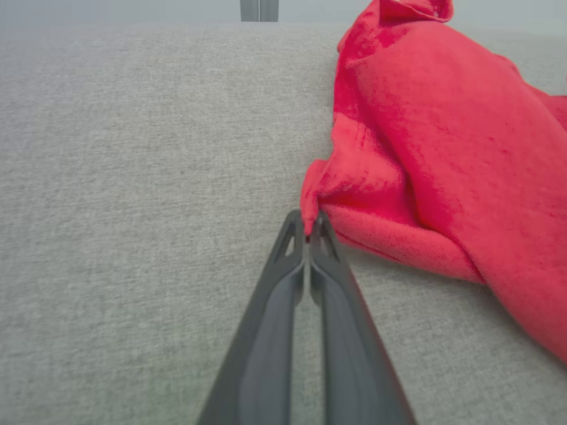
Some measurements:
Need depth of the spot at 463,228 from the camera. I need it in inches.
4.6 in

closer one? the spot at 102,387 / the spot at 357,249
the spot at 102,387

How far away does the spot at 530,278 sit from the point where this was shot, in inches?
4.1 in

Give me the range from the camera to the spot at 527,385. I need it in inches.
4.1 in

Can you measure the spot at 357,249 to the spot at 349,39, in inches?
5.2 in

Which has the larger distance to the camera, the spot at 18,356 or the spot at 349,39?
the spot at 349,39

